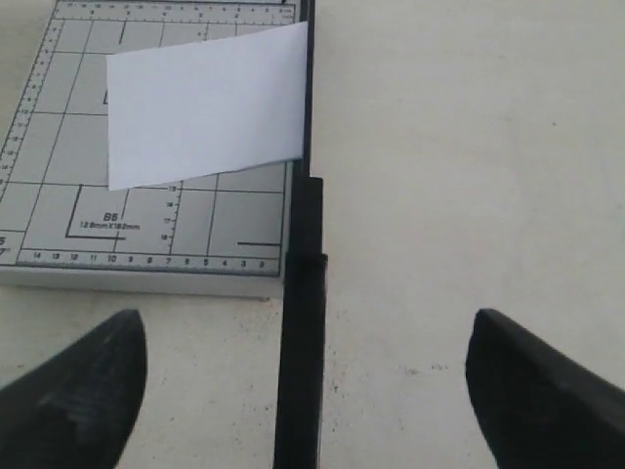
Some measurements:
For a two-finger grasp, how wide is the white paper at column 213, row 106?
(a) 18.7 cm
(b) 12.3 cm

b

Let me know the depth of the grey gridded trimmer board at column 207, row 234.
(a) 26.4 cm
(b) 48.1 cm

a

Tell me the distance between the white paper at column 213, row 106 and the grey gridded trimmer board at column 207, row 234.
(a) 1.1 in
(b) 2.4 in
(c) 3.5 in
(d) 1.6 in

c

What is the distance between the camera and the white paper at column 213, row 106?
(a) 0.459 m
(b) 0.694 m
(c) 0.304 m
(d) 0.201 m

c

